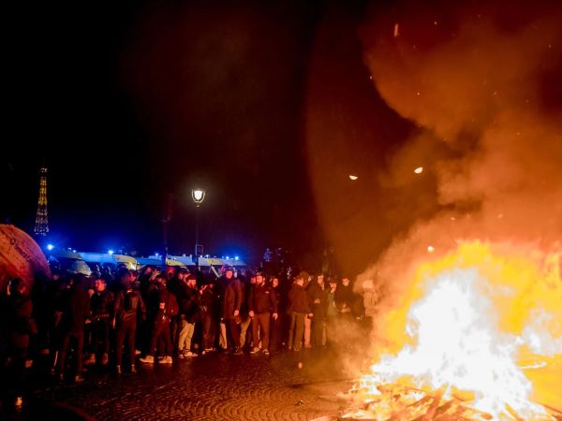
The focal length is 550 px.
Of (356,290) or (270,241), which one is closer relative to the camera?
(356,290)

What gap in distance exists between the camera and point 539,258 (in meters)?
12.2

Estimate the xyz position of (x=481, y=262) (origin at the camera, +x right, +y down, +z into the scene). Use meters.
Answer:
(4.07, 1.05, 10.82)

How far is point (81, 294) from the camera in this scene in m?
10.1

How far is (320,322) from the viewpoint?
589 inches

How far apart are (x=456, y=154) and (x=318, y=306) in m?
5.39

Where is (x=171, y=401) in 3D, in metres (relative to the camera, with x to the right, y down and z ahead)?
(-1.69, 2.99, 8.72)

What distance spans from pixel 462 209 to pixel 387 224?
247 inches

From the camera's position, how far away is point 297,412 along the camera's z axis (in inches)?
321

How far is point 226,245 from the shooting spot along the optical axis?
45.7m

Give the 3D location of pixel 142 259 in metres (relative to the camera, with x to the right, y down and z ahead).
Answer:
(-8.46, 3.03, 34.53)

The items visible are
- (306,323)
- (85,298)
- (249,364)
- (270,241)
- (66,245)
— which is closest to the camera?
(85,298)

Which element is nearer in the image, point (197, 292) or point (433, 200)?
point (197, 292)

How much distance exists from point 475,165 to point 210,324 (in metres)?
7.57

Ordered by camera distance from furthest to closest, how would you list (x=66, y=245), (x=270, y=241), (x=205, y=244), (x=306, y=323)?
(x=66, y=245) → (x=205, y=244) → (x=270, y=241) → (x=306, y=323)

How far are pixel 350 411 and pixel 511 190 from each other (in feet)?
24.2

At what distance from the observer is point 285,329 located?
48.6 ft

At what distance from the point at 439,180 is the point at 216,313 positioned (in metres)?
6.74

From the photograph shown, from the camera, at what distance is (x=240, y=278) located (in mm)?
14709

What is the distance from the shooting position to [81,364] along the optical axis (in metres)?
10.3

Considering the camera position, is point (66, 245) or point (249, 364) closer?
point (249, 364)

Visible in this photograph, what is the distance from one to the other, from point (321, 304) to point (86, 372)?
20.6 feet

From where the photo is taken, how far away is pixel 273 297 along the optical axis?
14067 mm
